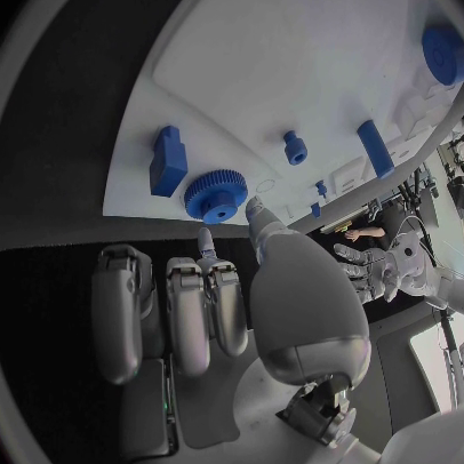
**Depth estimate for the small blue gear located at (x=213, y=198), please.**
12.2 centimetres

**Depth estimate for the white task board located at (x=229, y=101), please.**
5.5 centimetres

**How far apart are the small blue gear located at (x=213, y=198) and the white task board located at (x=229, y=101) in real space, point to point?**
7.3 centimetres

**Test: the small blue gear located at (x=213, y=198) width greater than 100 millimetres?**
no

